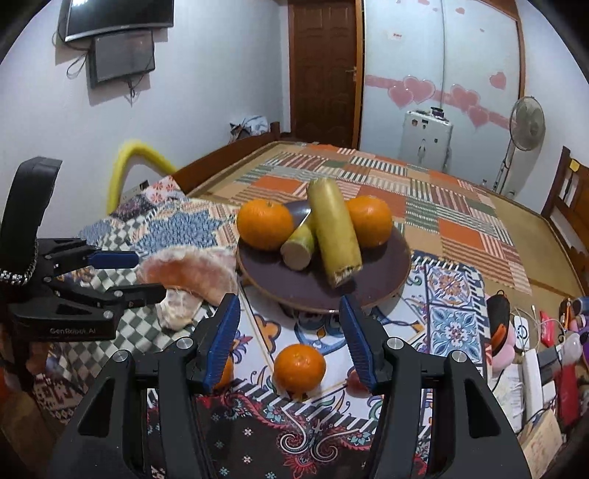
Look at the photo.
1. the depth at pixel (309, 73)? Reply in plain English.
The depth is 210.2 cm.
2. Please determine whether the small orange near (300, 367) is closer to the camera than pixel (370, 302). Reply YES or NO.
YES
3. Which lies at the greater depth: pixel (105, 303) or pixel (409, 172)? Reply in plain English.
Pixel (409, 172) is deeper.
